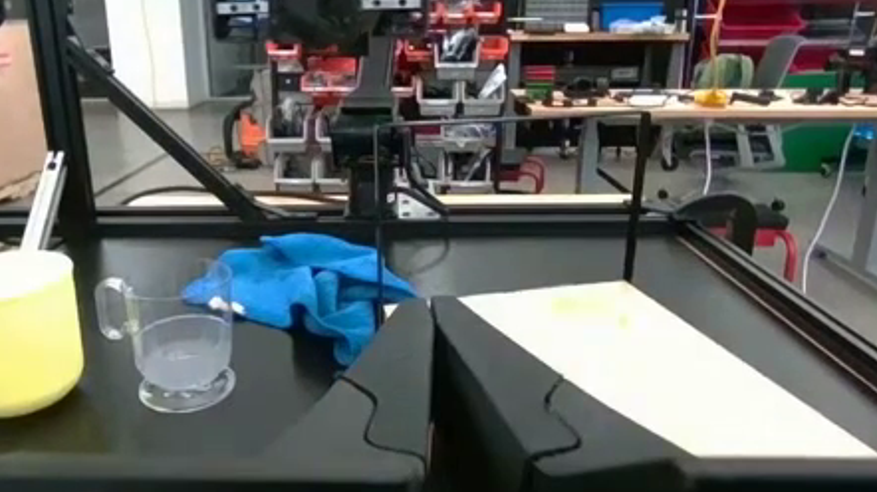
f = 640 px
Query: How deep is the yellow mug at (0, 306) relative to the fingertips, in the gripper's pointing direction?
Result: Looking down the gripper's axis, the fingertips are behind the yellow mug at (0, 306) by 9.8 inches.
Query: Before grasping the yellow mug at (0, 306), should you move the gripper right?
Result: No
